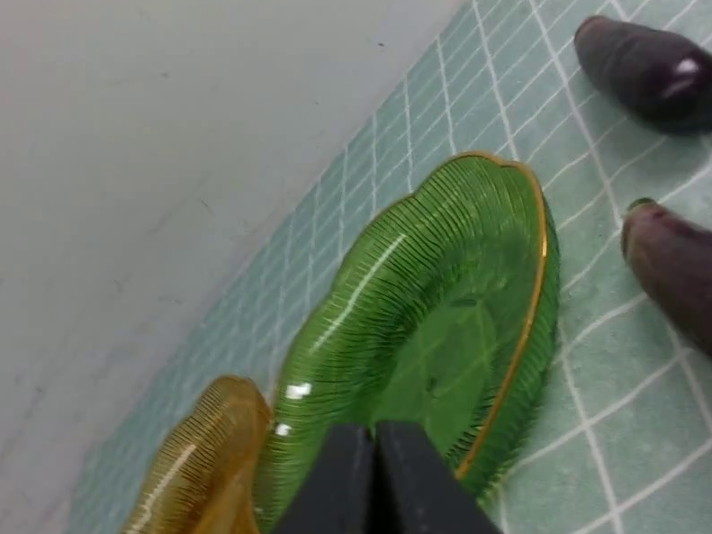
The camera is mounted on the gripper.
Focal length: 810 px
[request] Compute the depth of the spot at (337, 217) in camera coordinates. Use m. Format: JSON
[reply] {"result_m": 0.743}
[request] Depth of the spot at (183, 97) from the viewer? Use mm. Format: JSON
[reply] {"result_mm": 822}
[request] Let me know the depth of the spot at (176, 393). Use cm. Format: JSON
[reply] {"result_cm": 93.2}
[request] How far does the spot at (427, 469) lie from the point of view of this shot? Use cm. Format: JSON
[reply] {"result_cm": 9.9}
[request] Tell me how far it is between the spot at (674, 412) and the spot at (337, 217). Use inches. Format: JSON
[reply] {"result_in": 18.6}
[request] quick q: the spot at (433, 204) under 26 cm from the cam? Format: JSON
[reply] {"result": false}
